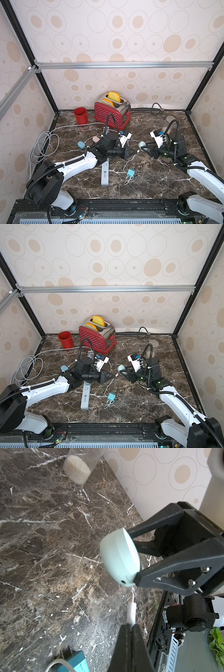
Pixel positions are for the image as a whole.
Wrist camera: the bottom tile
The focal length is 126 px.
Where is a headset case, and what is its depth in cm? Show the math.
Location: (118, 558)
Edges: (108, 533), (134, 585)
Span in the image = √((134 − 108)² + (585 − 533)²) = 58 px
Real span ≈ 4.8 cm
Depth = focal length × real span / span in the image = 126 × 4.8 / 58 = 10.4 cm
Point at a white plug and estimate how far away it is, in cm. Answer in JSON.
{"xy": [131, 611], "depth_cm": 9.8}
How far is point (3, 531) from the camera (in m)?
0.203
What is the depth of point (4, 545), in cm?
19.8
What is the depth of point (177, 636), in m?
0.441
